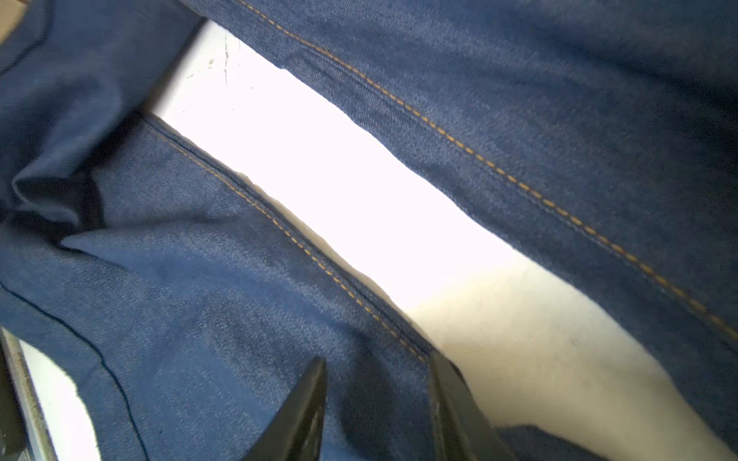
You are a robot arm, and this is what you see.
Quick check: how far is point (286, 316) from point (259, 103), in centimeters? Just the number.

11.0

Please report the distance between the lens and point (524, 376). Report lengths in centimeters. Just the number.

9.0

20 cm — is point (520, 206) closer than that to the camera?

Yes.

the depth at point (134, 24), in centimeters? Just the number.

15.4

distance from camera to point (291, 93), in centimeters? Just the number.

13.8

Distance between point (513, 295) and point (520, 206) please
Report lengths in centimeters. Just the number.

3.0

